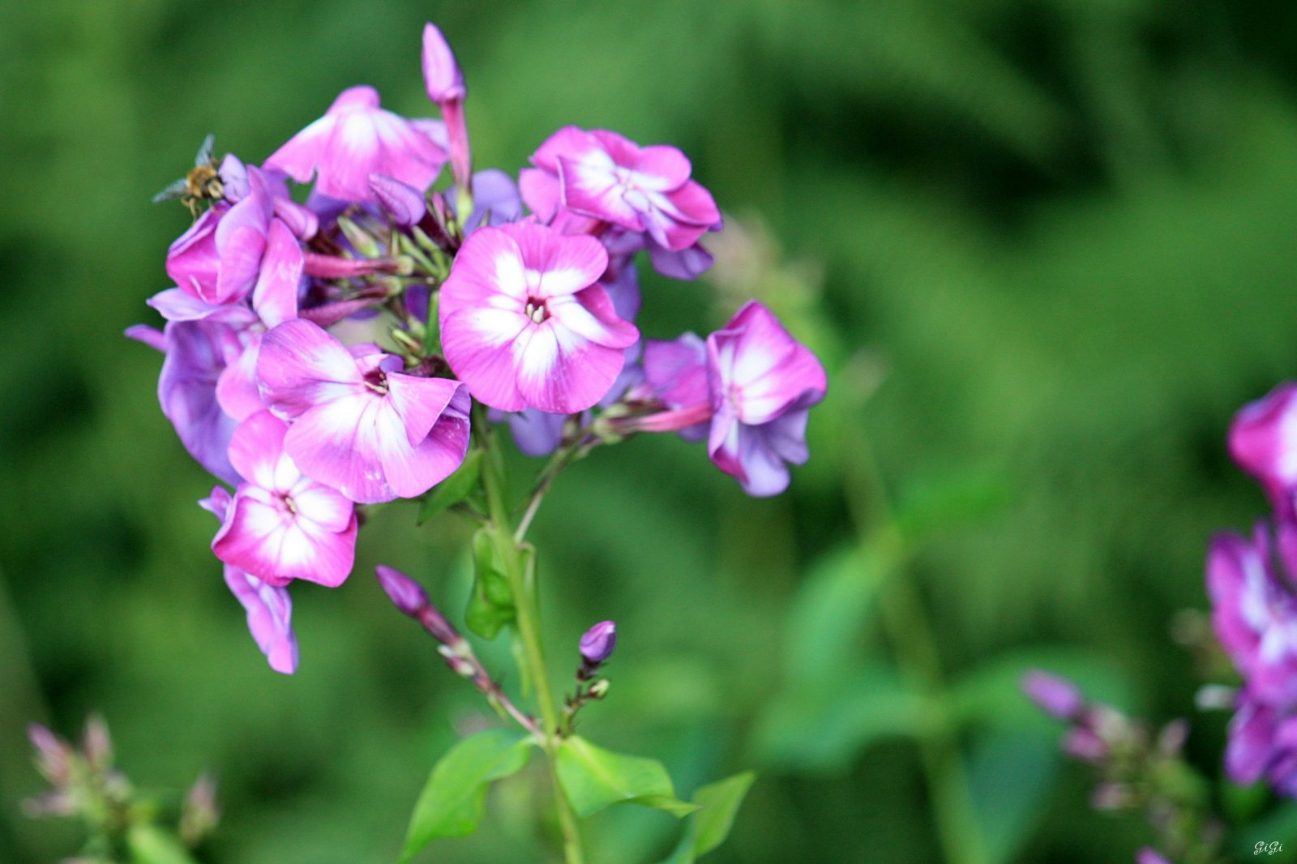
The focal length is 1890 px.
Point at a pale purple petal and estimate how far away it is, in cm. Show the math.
Location: (266, 618)
Opposite edges: (231, 565), (295, 671)
Size in the image = √((295 − 231)² + (671 − 565)²) = 124 px
Real size ≈ 1.6 cm
Distance from the camera = focal length × real size / size in the image = 1890 × 1.6 / 124 = 24.4 cm
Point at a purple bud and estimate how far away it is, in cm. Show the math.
Location: (440, 68)
Opposite edges: (428, 25), (451, 100)
Size in the image = √((451 − 428)² + (100 − 25)²) = 78 px
Real size ≈ 1.1 cm
Distance from the camera = focal length × real size / size in the image = 1890 × 1.1 / 78 = 26.7 cm
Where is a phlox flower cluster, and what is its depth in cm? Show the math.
Location: (438, 326)
Opposite edges: (164, 367), (760, 305)
Size in the image = √((760 − 164)² + (367 − 305)²) = 599 px
Real size ≈ 7.6 cm
Distance from the camera = focal length × real size / size in the image = 1890 × 7.6 / 599 = 24.0 cm
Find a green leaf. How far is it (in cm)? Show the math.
Location: (1016, 707)
Opposite edges: (951, 697), (1123, 675)
Size in the image = √((1123 − 951)² + (697 − 675)²) = 173 px
Real size ≈ 3.3 cm
Distance from the camera = focal length × real size / size in the image = 1890 × 3.3 / 173 = 36.1 cm
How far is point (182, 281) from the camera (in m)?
0.24
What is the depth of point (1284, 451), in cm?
26.7
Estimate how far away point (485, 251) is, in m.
0.23
